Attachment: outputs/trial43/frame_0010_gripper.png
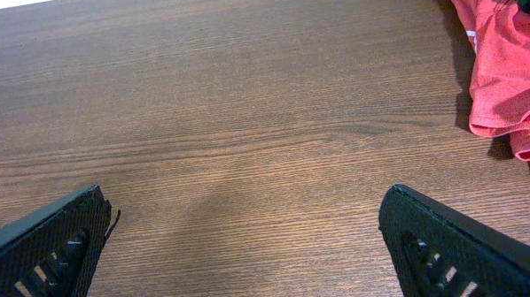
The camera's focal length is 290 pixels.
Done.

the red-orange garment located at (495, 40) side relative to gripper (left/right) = right
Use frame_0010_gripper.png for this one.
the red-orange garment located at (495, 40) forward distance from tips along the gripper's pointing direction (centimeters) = 24.3
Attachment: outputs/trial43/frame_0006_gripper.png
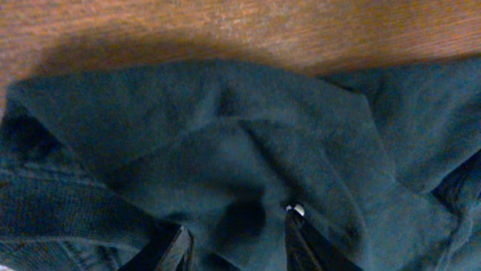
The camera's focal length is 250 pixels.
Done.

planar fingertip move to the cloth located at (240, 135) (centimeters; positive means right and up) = [0.1, 2.9]
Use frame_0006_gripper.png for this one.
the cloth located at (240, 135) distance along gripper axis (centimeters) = 1.7
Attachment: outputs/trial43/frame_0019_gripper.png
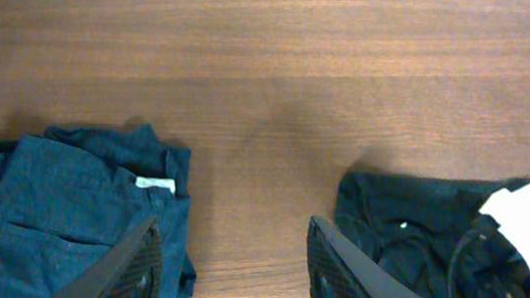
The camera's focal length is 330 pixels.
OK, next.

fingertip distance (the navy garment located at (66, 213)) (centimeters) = 33.3
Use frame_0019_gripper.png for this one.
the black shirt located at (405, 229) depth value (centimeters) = 40.1
